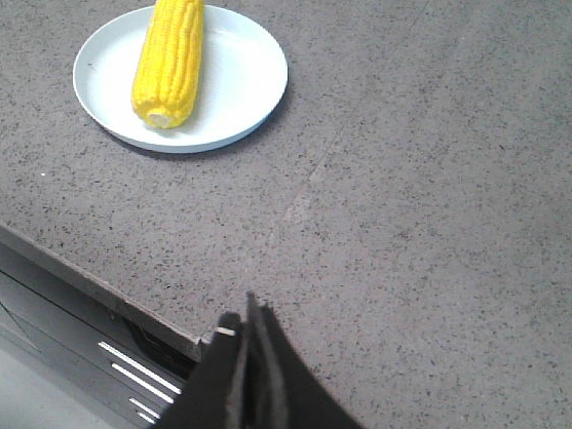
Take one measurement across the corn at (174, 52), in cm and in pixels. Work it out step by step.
Actual size ≈ 4.8 cm
Edge pixels: (142, 45), (200, 58)
Apparent size = √((200 - 142)² + (58 - 45)²) = 59 px
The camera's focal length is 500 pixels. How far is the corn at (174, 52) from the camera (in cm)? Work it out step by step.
Distance = focal length × actual size / apparent size = 500 × 4.8 / 59 = 40.7 cm
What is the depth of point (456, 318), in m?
0.34
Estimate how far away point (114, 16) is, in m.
0.51
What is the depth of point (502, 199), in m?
0.40
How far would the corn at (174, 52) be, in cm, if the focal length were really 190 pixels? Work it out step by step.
Distance = focal length × actual size / apparent size = 190 × 4.8 / 59 = 15.5 cm
